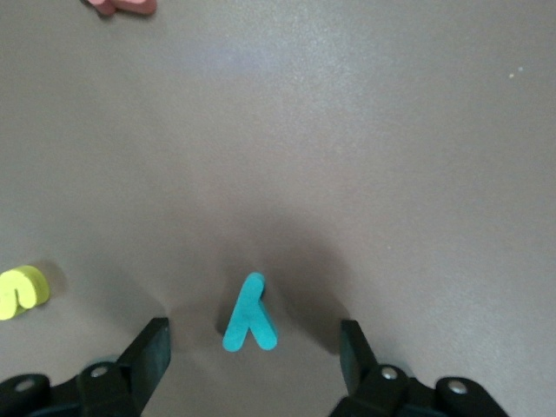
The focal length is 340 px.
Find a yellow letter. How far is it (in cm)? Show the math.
Location: (23, 291)
Edge pixels: (9, 270), (28, 309)
Apparent size = √((28 - 9)² + (309 - 270)²) = 43 px
Actual size ≈ 1.8 cm
Distance = focal length × actual size / apparent size = 340 × 1.8 / 43 = 14.2 cm
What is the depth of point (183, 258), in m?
0.148
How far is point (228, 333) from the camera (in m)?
0.143
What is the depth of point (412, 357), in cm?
15.2
